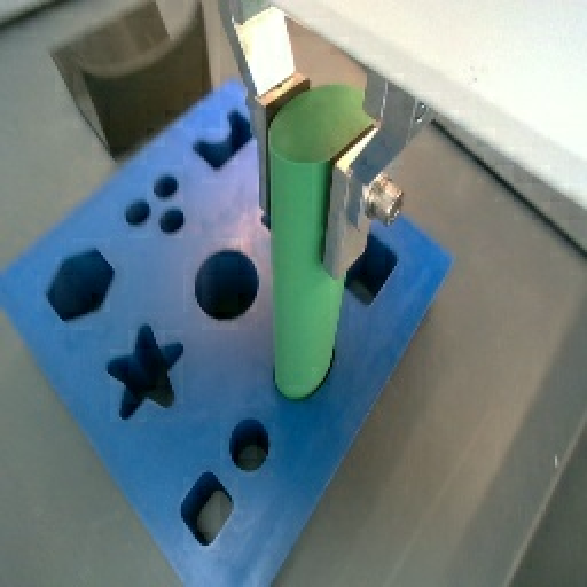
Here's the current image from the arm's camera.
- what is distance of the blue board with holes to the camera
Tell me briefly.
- Approximately 23.3 centimetres.
